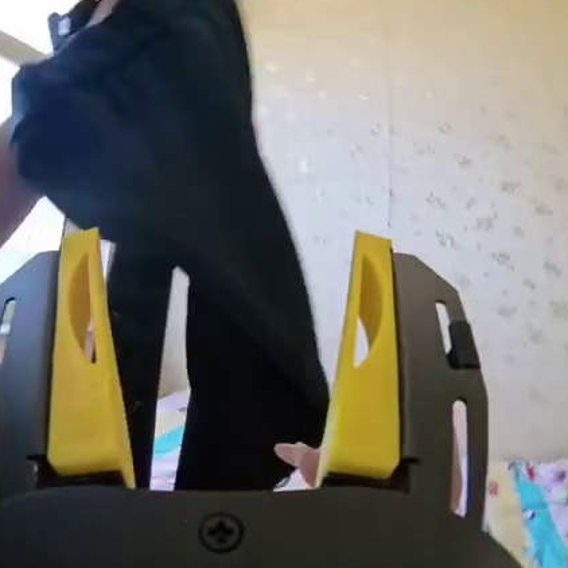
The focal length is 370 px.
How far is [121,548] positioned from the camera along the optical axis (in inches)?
1.72

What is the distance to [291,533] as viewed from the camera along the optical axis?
0.05 metres

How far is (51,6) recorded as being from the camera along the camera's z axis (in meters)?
1.18

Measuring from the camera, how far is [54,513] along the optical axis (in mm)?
44

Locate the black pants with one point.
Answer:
(191,202)

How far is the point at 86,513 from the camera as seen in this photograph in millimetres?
46

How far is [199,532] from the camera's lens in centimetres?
4.8

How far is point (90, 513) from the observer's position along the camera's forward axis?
46 millimetres

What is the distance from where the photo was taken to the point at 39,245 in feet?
4.53
